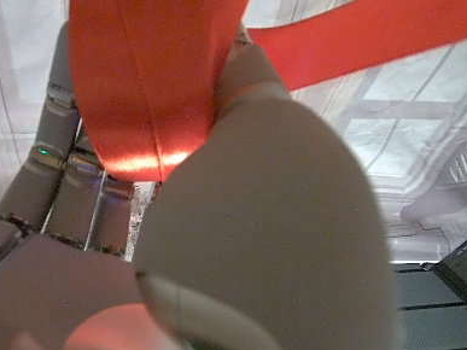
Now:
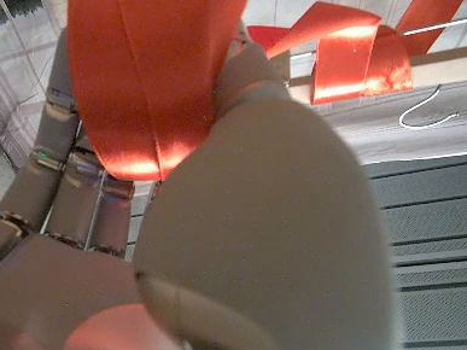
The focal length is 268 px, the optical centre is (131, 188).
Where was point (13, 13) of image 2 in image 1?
out of view
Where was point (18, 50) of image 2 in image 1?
out of view
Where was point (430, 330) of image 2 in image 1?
out of view
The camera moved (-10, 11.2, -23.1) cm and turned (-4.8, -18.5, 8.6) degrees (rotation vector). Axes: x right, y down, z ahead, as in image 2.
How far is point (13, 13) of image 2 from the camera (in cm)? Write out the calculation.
In image 1: out of view, so can't triangulate
Depth ≈ 57.7 cm
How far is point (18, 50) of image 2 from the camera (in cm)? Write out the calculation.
In image 1: out of view, so can't triangulate
Depth ≈ 62.9 cm
